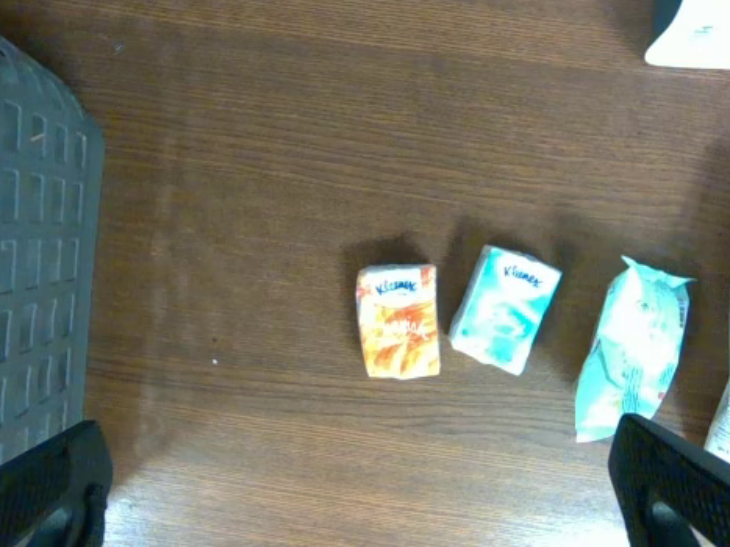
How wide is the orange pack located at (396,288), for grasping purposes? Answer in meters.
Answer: 0.053 meters.
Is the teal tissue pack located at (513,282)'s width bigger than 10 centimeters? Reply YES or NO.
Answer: NO.
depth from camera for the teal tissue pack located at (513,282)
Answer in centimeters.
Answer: 33.8 centimeters.
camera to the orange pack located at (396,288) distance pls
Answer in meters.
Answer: 0.345 meters.
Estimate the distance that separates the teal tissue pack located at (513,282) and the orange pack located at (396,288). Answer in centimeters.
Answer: 7.8 centimeters.
